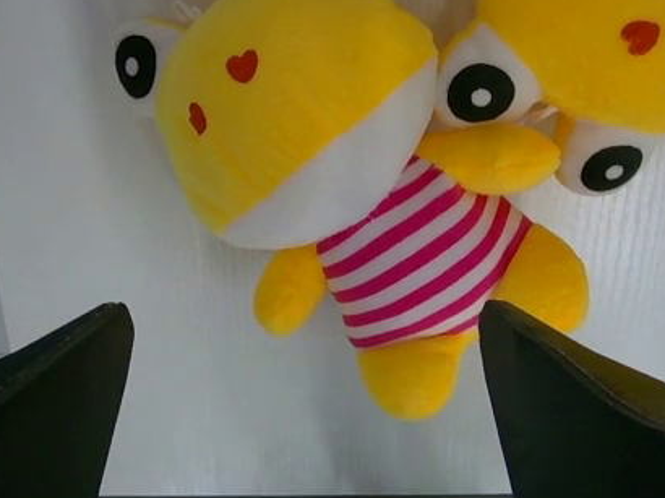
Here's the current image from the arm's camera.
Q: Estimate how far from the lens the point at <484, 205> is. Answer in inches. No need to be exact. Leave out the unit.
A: 10
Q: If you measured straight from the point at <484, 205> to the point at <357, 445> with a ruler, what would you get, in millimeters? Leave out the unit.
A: 169
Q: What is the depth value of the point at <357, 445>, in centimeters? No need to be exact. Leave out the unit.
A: 35
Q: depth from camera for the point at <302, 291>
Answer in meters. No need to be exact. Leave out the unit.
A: 0.26
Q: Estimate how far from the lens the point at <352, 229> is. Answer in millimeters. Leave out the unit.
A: 240
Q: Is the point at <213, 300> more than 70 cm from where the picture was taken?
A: no
